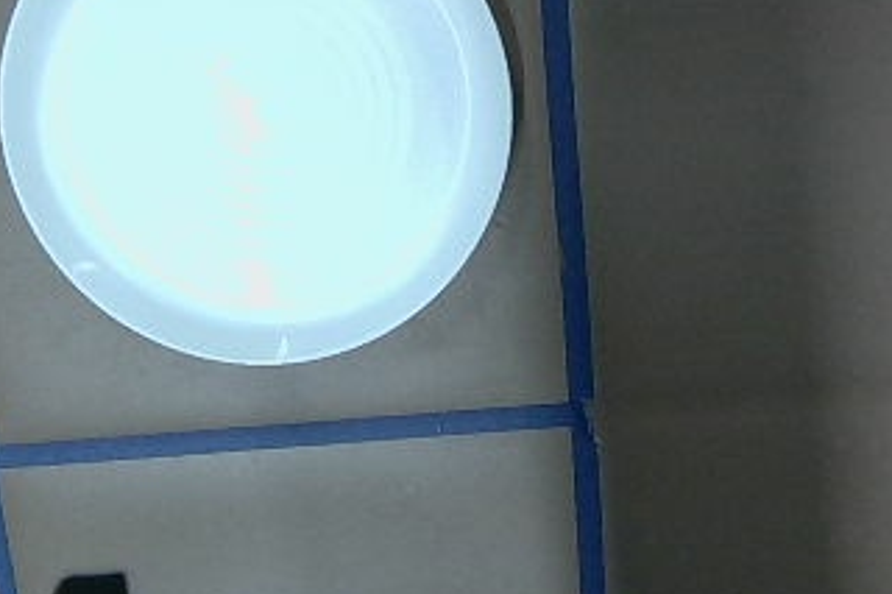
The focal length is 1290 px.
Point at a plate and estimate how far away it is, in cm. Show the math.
Pixel: (257, 104)
Edge pixels: (1, 108), (511, 108)
Size in the image = 511 − 1 = 510 px
True size ≈ 18.7 cm
Distance = focal length × true size ÷ size in the image = 1290 × 18.7 ÷ 510 = 47.3 cm
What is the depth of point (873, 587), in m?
0.508
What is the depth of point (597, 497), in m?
0.506
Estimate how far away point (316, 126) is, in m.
0.476
